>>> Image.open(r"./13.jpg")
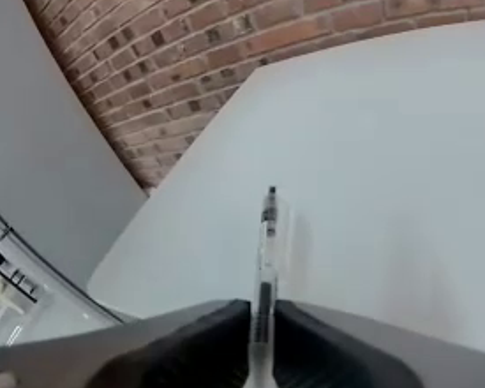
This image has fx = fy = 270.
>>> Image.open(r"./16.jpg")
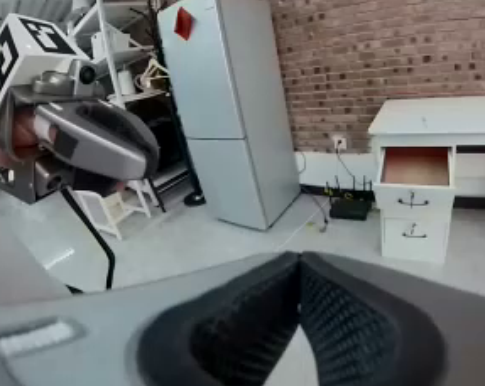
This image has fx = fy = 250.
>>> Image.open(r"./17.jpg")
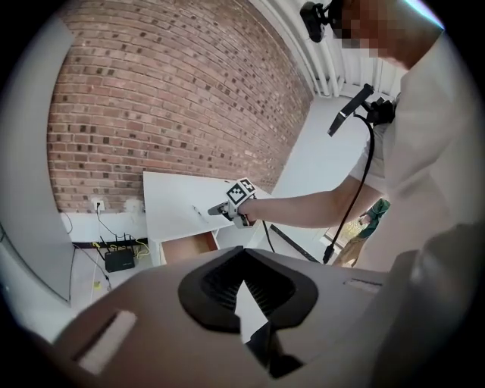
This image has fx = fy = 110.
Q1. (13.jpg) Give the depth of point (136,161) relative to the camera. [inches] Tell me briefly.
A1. Maybe 46.5 in.

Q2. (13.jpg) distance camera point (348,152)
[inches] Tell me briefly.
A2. Looks like 10.3 in.

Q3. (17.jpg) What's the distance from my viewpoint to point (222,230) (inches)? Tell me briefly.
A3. Maybe 55.6 in.

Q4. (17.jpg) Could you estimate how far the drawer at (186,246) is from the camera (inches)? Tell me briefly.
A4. I'd say 22.7 in.

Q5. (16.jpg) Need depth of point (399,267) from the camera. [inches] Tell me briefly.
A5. I'd say 45.9 in.

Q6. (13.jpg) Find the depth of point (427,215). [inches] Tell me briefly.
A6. Around 6.9 in.

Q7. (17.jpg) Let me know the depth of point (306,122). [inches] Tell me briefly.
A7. About 64.9 in from the camera.

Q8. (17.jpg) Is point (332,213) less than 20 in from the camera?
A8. Yes

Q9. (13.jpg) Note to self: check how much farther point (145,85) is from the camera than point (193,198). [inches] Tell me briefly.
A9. Estimated 21.7 in.

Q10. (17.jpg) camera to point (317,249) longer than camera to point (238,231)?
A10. Yes

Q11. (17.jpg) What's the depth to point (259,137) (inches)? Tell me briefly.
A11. It's 48.6 in away.

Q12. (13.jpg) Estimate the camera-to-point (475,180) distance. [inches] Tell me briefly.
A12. Roughly 6.7 in.

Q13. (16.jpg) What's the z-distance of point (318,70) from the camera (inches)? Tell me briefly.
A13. About 59.9 in from the camera.

